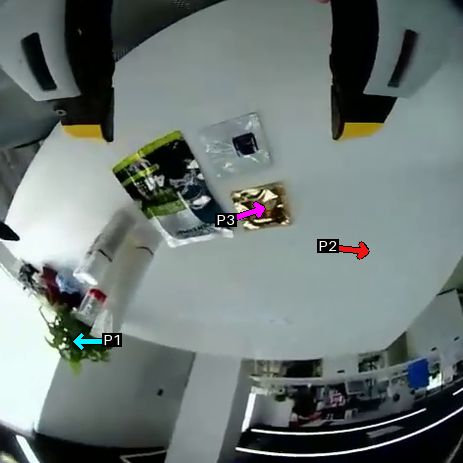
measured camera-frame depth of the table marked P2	268 millimetres.
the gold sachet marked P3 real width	63 millimetres.
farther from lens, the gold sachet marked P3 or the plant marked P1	The plant.
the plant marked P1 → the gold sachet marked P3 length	994 millimetres.
